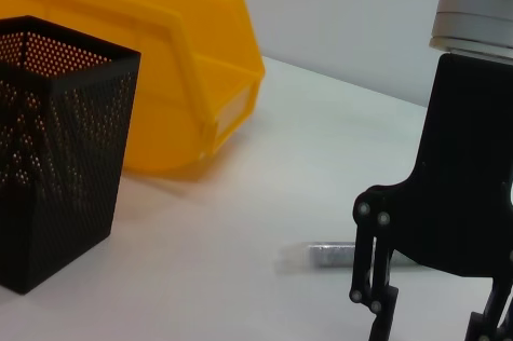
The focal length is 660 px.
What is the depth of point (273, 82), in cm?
74.0
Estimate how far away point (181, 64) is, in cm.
41.4
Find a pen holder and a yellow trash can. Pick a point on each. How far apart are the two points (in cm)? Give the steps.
Pen holder: at (53, 86), depth ≈ 28.0 cm
Yellow trash can: at (185, 54), depth ≈ 41.2 cm
Gap in the image plane ≈ 3.8 cm
Depth gap = 41.2 - 28.0 = 13.2 cm
Total distance = sqrt(gap in the image plane^2 + depth gap^2) = sqrt(3.8^2 + 13.2^2) = 13.7 cm
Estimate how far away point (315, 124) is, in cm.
64.1
